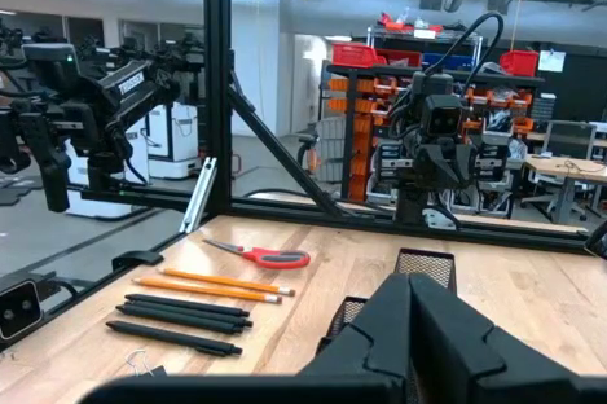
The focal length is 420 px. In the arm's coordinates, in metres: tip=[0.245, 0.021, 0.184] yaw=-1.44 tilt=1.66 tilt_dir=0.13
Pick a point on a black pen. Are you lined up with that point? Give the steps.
Black pen: at (216, 347)
Going straight down, the gripper lands: below the image
Error right in the image ≈ -0.133 m
Error up in the image ≈ 0.241 m
Image right, in the arm's axes = (cos(yaw), sin(yaw)) = (cos(-1.44), sin(-1.44)) = (0.130, -0.991)
Image up, in the arm's axes = (-sin(yaw), cos(yaw)) = (0.991, 0.130)
Move = error right × image right + error up × image up = -0.133 × (0.130, -0.991) + 0.241 × (0.991, 0.130) = (0.222, 0.163) m
New position = tip + move = (0.245, 0.021) + (0.222, 0.163) = (0.467, 0.184) m
Length of the move = √(0.222² + 0.163²) = 0.275 m
Lined up (within 0.02 m)? 0.275 ≥ 0.02, so no
